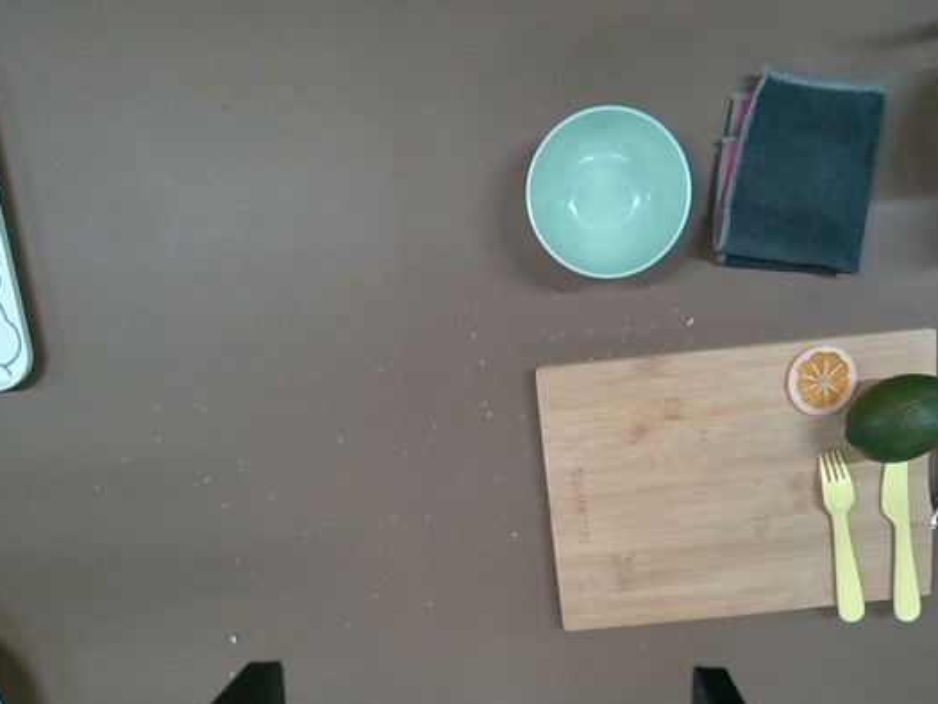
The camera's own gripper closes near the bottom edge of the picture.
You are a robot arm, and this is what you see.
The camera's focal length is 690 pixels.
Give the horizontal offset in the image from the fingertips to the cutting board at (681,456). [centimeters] 13.3 cm to the right to line up with the cutting board at (681,456).
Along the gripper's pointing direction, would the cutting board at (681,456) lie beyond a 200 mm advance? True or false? True
